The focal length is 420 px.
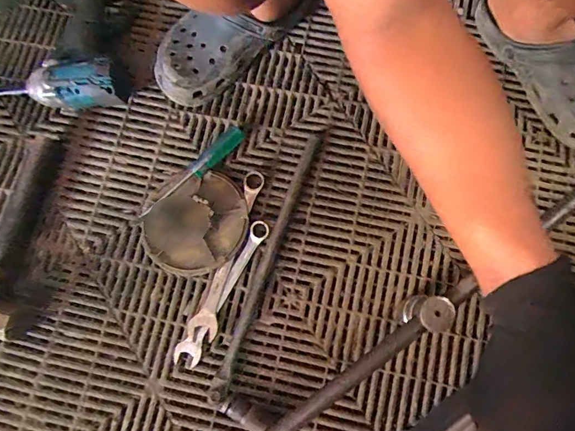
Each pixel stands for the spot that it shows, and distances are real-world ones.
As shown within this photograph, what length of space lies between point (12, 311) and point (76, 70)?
0.309 metres

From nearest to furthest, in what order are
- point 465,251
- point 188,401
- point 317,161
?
point 465,251 < point 188,401 < point 317,161

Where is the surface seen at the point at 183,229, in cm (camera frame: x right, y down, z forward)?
(-13.8, 1.8, 55.4)

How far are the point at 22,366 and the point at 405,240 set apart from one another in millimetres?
505

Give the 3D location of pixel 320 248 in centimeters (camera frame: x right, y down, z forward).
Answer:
(4.3, 4.4, 54.5)

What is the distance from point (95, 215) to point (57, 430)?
0.268 metres

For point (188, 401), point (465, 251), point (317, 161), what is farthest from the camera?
point (317, 161)

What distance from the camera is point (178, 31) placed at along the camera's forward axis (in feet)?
1.871

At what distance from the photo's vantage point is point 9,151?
0.591 meters

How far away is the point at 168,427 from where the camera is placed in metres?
0.501

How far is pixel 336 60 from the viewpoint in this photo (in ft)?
1.979

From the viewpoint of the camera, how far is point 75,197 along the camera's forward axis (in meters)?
0.575

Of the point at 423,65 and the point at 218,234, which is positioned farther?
the point at 218,234

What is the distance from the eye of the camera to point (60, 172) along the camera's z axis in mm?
582

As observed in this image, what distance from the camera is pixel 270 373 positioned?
1.678 ft

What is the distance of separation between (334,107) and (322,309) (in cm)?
27.9

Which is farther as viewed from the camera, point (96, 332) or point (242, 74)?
point (242, 74)

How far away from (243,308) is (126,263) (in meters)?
0.167

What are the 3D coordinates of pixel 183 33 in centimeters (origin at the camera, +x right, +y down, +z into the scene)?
(-14.0, -24.6, 56.7)

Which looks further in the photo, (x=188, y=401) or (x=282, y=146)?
(x=282, y=146)

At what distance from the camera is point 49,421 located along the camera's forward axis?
1.645ft

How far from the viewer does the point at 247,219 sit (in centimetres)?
54.4

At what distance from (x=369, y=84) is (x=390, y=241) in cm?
27.7
